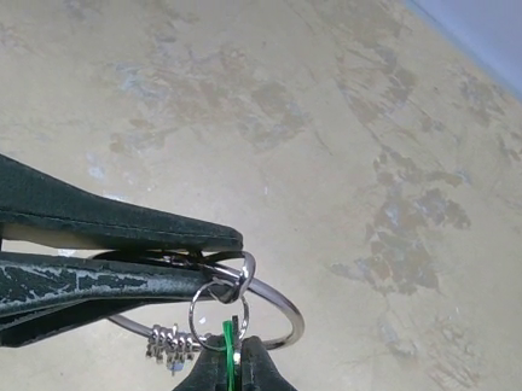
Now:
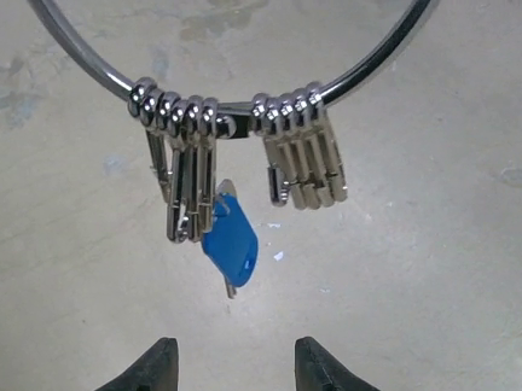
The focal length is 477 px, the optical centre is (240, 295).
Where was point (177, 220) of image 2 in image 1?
moved
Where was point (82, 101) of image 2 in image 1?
hidden
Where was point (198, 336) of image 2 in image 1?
[152, 378]
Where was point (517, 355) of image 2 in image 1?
[343, 375]
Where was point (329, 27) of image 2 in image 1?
[221, 156]
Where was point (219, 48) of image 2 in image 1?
[143, 162]
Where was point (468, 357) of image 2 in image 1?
[318, 378]
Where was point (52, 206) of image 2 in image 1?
hidden
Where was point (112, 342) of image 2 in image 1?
[87, 387]
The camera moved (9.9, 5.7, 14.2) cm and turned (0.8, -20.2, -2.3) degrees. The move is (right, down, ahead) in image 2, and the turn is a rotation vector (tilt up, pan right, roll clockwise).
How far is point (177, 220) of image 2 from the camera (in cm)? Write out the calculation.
Match in image 1: it moved, so can't triangulate
Estimated depth ≈ 12.5 cm
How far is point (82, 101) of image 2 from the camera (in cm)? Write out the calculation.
Match in image 1: hidden, so can't triangulate
Estimated depth ≈ 38.3 cm
